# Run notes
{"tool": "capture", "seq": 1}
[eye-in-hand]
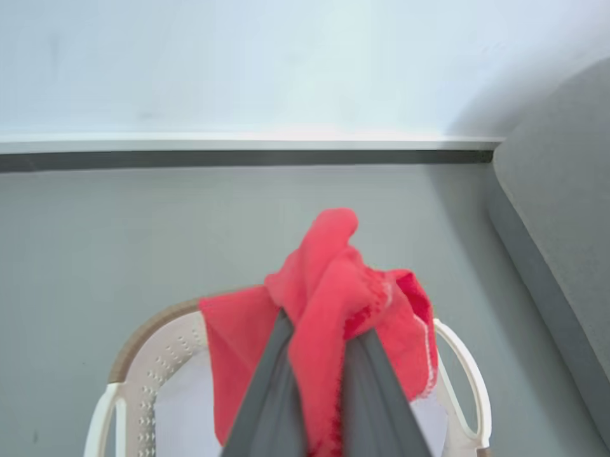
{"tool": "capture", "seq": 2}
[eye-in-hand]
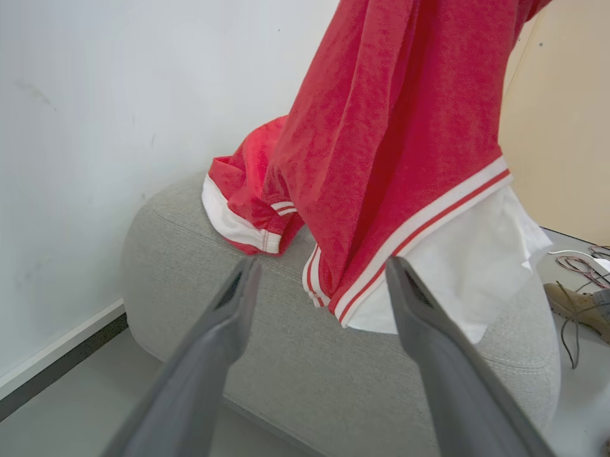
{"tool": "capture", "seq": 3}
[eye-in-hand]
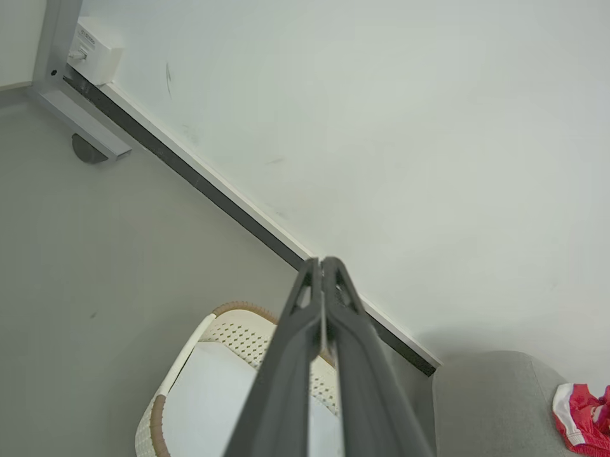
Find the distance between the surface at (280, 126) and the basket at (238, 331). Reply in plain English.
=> They're about 0.398 metres apart.
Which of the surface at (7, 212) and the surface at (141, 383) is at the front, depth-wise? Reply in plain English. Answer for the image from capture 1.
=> The surface at (141, 383) sits closer.
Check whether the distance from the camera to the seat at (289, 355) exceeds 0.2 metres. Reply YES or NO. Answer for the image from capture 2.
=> YES.
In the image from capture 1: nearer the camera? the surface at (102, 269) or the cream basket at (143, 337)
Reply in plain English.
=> Pretty sure it's the cream basket at (143, 337).
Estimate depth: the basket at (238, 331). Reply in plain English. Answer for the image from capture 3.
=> Roughly 0.486 metres from the viewpoint.
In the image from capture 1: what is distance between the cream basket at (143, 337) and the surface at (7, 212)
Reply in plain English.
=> About 0.366 metres, straight-line.
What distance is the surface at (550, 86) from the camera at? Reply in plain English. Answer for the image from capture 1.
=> Its depth is about 0.539 metres.
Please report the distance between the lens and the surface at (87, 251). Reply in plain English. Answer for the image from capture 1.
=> 0.431 metres from the camera.
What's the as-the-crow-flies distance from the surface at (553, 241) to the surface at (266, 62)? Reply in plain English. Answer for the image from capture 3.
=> My estimate is 0.666 metres.
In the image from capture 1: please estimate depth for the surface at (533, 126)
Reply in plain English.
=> 0.443 metres, roughly.
